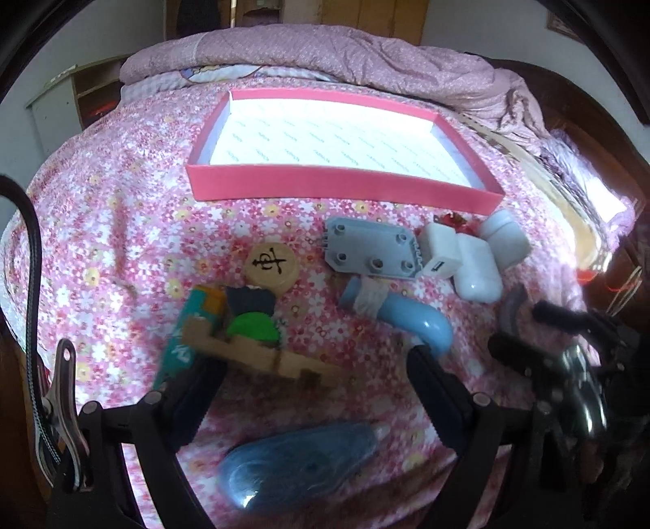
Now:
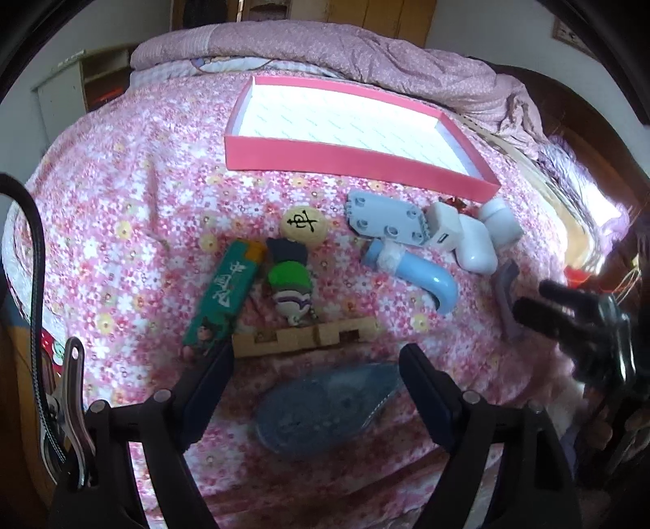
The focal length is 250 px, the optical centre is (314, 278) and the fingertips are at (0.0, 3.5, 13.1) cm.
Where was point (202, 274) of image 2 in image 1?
[166, 323]
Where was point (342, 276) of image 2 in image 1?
[315, 322]
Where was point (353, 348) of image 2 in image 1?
[322, 409]
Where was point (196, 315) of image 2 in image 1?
[159, 370]
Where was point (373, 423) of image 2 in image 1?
[345, 483]
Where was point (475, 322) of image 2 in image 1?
[475, 362]
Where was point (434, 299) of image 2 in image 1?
[425, 343]
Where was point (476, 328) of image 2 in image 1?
[475, 371]
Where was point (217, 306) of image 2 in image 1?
[177, 362]
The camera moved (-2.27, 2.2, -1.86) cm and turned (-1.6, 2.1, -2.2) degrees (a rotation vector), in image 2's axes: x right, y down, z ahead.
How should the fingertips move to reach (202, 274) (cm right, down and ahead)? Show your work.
Match in image 1: (166, 323)
Lens distortion: too large to triangulate
Depth by eye ~ 14.1 cm
Right of the camera ~ -6.8 cm
Down from the camera ~ -0.3 cm
From the fingertips = (right, down, depth) - fingertips = (-6.8, -0.3, 14.1) - (0.0, 3.5, 13.1) = (-6.8, -3.8, 1.0) cm
Would closing now pinch that exact spot? no
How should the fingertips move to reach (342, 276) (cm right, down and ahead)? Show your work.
Match in image 1: (315, 322)
Lens distortion: small
With the camera's turn undone = (315, 322) rotated by (1.6, -2.1, 2.2) degrees = (304, 315)
Shift in y = 315 - 276 = 39 px
Pixels from centre = 315 - 278 = 37 px
Depth = (focal length * move down - pixels from centre * move ahead) / shift = (250 * 2.2 - 37 * (-1.86)) / 39 = (550 - (-68.82)) / 39 = 618.82 / 39 = 15.9 cm
Right of the camera = (x - centre x) * depth / focal length = (342 - 314) * 15.9 / 250 = 1.8 cm
Down from the camera = (y - centre y) * depth / focal length = (276 - 278) * 15.9 / 250 = -0.1 cm
From the fingertips = (right, down, depth) - fingertips = (1.8, -0.1, 15.9) - (0.0, 3.5, 13.1) = (1.8, -3.6, 2.8) cm
Would closing now pinch that exact spot? no
